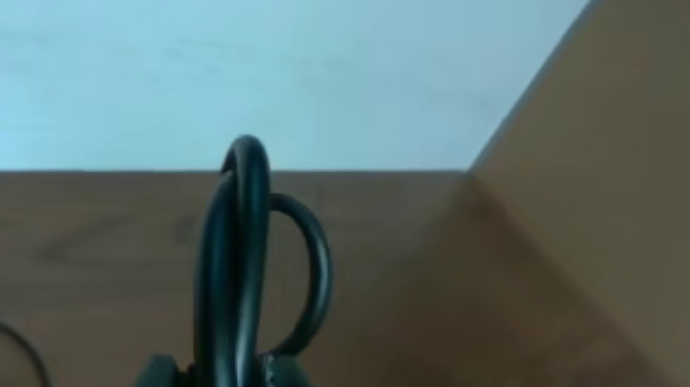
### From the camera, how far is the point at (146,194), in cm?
69.8 cm.

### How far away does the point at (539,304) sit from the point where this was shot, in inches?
36.0 in.

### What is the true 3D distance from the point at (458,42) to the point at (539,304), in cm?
32.9 cm.

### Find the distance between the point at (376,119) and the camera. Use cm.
89.8 cm.

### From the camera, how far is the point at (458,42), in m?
0.883 m.

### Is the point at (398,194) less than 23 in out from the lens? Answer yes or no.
No.

